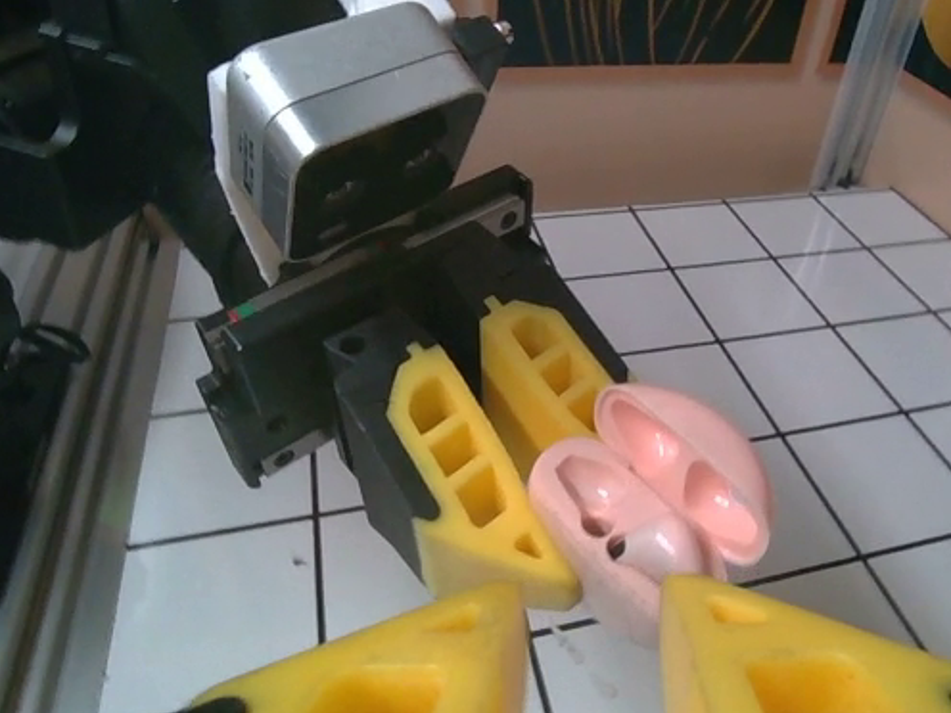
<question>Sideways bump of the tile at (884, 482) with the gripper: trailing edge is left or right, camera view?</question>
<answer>left</answer>
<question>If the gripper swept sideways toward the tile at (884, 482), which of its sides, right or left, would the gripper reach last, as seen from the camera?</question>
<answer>right</answer>
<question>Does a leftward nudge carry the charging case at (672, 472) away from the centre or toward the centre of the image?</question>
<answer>toward the centre</answer>
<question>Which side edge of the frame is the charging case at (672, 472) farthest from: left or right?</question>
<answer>left</answer>
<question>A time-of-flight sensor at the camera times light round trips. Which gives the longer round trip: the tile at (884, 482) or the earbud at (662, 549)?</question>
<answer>the tile</answer>
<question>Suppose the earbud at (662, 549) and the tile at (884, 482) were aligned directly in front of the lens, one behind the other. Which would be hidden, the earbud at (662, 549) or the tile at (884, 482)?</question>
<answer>the tile</answer>
